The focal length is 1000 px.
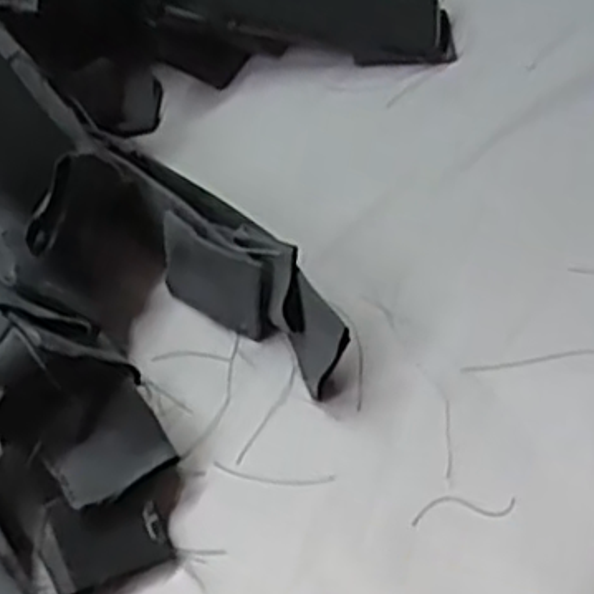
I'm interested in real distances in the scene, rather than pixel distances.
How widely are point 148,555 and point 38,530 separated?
0.042m

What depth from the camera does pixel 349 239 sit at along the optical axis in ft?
1.463

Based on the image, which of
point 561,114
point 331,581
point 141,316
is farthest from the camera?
point 561,114

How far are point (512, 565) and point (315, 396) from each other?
0.100 metres

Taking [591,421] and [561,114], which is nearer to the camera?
[591,421]

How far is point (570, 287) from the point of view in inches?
16.84

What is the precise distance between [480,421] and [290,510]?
83 mm

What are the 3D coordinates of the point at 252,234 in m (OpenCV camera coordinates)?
(-0.018, -0.025, 0.399)

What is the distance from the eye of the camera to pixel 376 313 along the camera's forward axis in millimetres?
425

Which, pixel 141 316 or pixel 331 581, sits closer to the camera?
pixel 331 581

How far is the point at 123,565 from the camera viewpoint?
35.4 cm

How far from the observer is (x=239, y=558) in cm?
36.5

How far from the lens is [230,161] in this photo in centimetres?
47.5

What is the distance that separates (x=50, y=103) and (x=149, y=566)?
0.639 ft

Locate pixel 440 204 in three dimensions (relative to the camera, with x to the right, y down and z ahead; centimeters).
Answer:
(6.7, -4.3, 46.3)

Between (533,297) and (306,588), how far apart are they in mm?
158

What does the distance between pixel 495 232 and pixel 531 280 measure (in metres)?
0.032

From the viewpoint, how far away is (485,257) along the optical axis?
43.6 centimetres

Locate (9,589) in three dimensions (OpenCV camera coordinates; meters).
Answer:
(-0.095, 0.097, 0.326)

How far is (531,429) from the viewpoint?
38.4 cm

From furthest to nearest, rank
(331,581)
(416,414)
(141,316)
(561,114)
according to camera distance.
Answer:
(561,114) > (141,316) > (416,414) > (331,581)

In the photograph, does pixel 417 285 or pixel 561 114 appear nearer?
pixel 417 285

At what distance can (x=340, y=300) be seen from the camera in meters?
0.431
